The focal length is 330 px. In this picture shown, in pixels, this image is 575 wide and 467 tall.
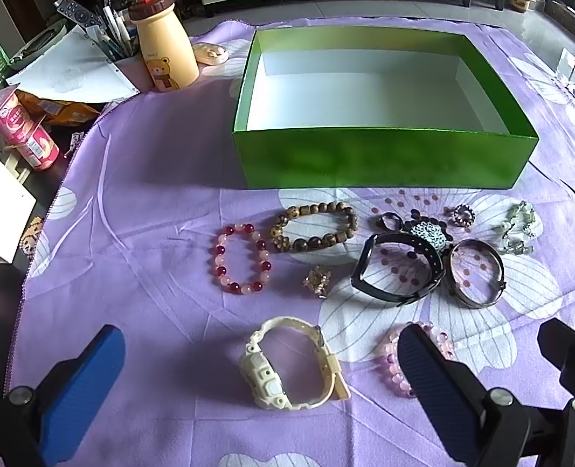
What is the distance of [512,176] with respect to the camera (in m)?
0.272

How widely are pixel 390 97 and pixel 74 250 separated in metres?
0.404

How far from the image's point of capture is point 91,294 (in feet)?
0.877

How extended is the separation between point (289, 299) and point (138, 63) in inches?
15.30

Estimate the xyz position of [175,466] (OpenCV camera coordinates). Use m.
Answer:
(-0.077, 0.172, 0.188)

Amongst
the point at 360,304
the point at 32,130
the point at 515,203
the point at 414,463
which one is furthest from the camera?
the point at 32,130

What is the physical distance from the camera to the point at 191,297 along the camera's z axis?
26.1 cm

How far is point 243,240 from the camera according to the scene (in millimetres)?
286

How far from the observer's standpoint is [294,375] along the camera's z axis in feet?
0.736

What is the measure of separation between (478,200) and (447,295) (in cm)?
10.9

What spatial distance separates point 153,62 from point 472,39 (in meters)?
0.554

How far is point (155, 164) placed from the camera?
1.136 feet

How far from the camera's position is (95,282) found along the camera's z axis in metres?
0.274

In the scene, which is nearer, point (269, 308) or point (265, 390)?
point (265, 390)

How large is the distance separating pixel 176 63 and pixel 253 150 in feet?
0.801

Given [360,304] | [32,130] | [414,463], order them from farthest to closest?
[32,130], [360,304], [414,463]

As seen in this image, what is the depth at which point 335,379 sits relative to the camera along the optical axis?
0.211m

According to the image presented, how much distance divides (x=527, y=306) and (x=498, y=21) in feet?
7.327

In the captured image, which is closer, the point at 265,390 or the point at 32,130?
the point at 265,390

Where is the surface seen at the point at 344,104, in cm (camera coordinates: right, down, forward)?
(6.9, -15.3, 37.1)

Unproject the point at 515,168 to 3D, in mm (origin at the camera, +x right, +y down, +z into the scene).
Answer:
(224, -62, 262)

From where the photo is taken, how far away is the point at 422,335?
0.102 m

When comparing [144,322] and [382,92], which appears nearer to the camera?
[144,322]
